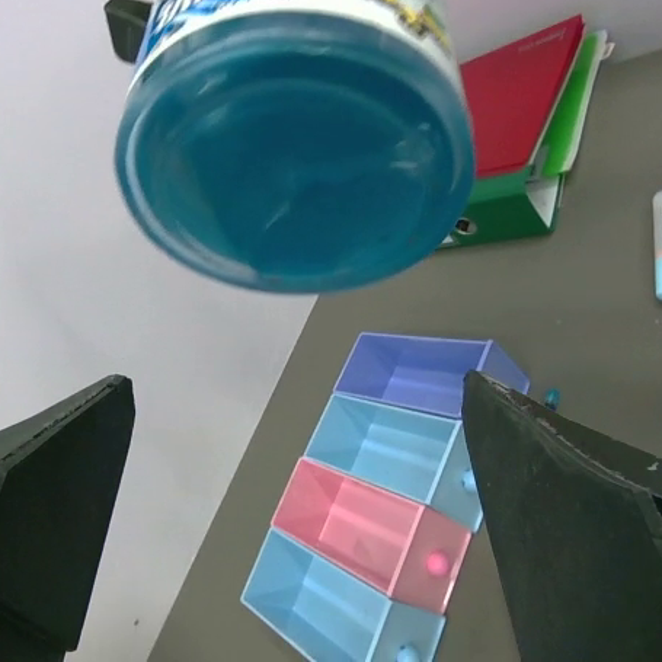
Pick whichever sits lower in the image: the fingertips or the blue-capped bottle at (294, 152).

The fingertips

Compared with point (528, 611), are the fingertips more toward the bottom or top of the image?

Top

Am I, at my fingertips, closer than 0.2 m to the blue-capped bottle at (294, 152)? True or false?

True

